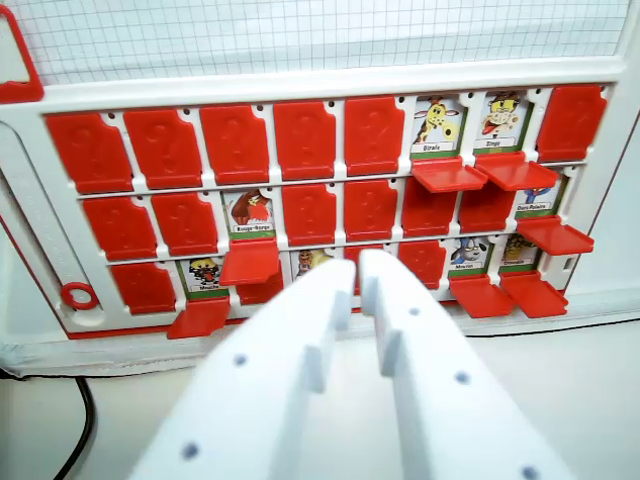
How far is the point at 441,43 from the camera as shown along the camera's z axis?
5.72 inches

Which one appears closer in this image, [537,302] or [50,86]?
[50,86]

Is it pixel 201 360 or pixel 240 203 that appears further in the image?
pixel 201 360

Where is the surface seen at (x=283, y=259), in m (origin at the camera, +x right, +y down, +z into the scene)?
(-0.021, 0.011, 0.201)

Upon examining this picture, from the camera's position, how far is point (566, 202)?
19.5 centimetres

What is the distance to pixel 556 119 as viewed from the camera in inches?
6.55

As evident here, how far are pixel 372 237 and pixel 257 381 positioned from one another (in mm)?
143

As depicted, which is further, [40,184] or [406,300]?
[40,184]

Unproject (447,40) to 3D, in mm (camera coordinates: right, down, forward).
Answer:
(54, -84, 145)

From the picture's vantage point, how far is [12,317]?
0.736 ft

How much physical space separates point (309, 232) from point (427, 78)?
9.4cm

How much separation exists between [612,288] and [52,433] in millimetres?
376

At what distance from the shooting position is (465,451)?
4.9 centimetres

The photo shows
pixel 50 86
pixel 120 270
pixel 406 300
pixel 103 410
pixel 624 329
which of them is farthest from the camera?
pixel 624 329

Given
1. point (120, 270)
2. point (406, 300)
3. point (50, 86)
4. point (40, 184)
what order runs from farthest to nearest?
point (120, 270)
point (40, 184)
point (50, 86)
point (406, 300)

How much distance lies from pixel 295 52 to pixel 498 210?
0.441ft

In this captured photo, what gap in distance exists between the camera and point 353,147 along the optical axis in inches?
6.48

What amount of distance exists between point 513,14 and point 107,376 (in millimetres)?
293

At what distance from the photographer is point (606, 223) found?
0.751ft

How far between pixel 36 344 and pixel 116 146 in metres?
0.154

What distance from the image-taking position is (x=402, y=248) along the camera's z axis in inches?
7.90

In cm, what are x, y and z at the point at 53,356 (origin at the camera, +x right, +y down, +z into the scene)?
(-16.7, 7.3, 22.2)

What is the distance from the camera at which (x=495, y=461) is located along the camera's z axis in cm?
4.8
